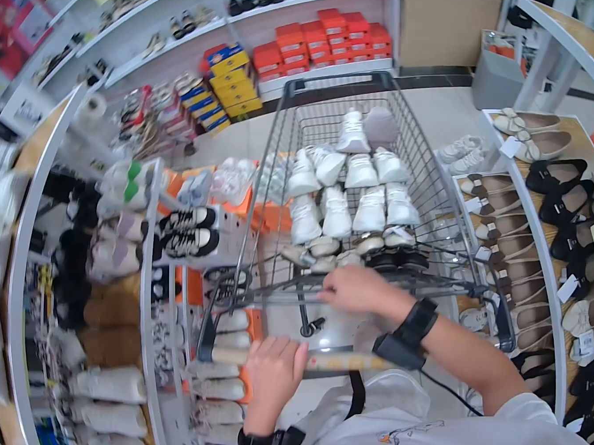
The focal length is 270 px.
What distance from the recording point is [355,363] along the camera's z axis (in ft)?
1.09

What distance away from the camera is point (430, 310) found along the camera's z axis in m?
0.30

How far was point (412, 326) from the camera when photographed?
0.30m

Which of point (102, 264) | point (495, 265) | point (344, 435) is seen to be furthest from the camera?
point (495, 265)

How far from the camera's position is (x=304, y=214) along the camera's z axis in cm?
80.5

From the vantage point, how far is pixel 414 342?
29.9 centimetres

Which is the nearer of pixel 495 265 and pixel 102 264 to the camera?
pixel 102 264

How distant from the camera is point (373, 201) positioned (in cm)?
75.4

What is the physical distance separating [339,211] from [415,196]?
23.5 cm

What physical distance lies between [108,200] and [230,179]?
585 mm

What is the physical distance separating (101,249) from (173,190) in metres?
0.69

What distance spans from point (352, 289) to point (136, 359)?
57.3 centimetres

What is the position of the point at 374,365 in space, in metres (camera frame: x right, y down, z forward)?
(0.108, 0.198, 0.329)

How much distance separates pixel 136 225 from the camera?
626mm

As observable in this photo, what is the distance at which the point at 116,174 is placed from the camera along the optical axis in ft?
2.24

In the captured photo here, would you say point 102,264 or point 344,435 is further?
point 102,264

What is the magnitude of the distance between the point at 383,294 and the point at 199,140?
75.23 inches

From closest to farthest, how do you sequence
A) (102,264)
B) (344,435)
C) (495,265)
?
(344,435) < (102,264) < (495,265)

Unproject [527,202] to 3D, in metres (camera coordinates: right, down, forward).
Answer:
(0.548, -0.061, 0.474)

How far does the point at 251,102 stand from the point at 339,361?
74.84 inches

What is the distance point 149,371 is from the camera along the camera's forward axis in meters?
0.53

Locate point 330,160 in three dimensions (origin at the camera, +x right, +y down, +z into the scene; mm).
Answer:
(99, -188, 798)
